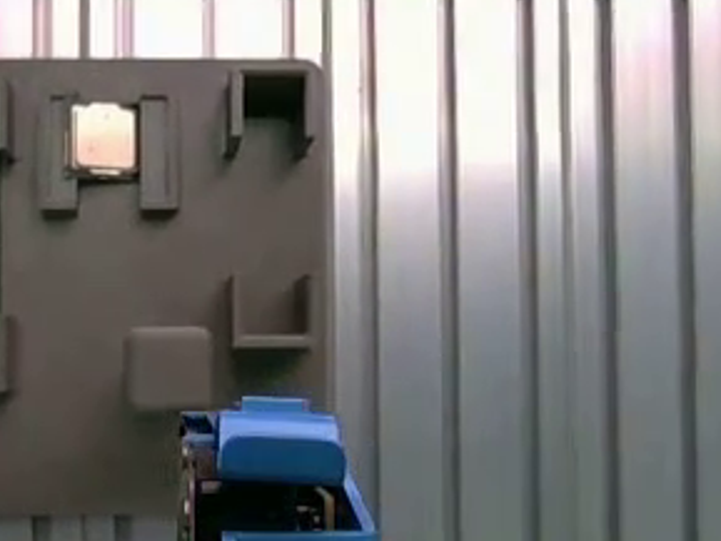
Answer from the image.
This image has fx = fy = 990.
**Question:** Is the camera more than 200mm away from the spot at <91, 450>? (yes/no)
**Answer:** yes

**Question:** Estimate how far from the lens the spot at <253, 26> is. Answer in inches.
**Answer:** Around 19.3in.

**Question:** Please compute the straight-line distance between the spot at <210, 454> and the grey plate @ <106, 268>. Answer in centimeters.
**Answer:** That's roughly 33.1cm.

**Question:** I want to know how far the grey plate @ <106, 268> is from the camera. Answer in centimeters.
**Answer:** It's 45.8cm away.

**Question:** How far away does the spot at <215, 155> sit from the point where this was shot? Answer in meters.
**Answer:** I'd say 0.473m.

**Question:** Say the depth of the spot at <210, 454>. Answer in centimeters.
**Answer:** Depth: 14.3cm.

